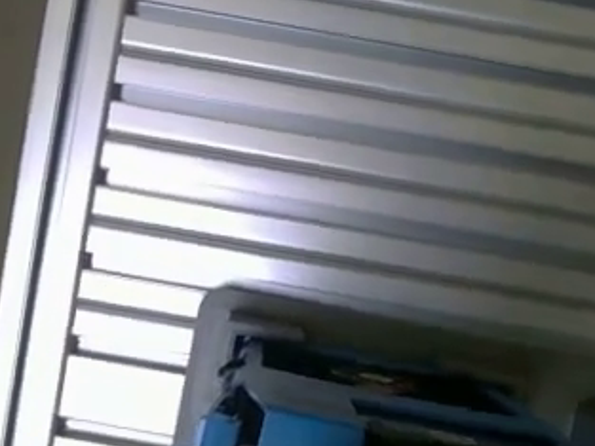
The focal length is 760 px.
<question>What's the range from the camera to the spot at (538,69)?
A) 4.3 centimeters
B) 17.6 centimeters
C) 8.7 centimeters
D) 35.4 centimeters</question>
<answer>D)</answer>
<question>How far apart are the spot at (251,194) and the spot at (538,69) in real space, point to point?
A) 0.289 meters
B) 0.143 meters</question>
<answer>B)</answer>
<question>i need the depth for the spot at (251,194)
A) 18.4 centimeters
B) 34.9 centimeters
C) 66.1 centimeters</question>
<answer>B)</answer>
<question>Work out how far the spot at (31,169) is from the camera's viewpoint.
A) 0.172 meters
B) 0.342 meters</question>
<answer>B)</answer>
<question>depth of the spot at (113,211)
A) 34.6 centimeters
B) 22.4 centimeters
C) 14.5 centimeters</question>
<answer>A)</answer>
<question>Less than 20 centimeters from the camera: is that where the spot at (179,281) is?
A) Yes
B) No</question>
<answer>B)</answer>
